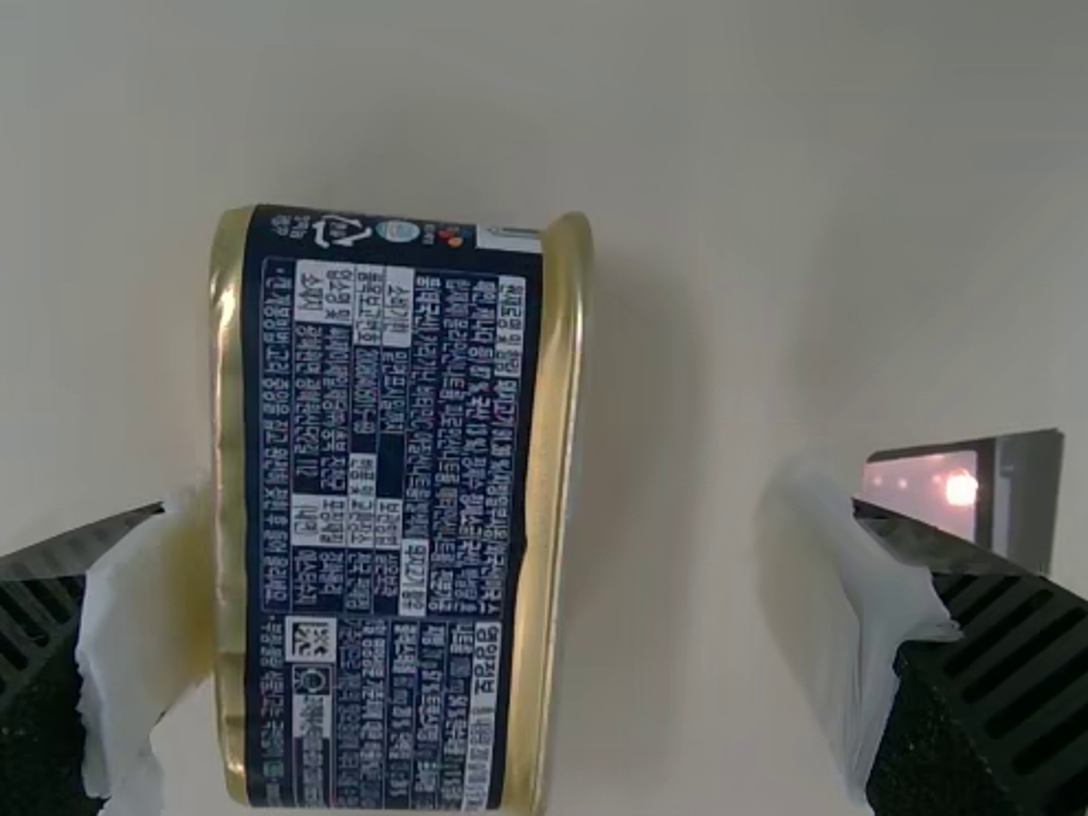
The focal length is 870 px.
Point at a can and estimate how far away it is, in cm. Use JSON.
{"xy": [398, 357], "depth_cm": 10.7}
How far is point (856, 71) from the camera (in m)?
0.16
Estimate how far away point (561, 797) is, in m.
0.19
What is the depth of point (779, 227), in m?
0.17
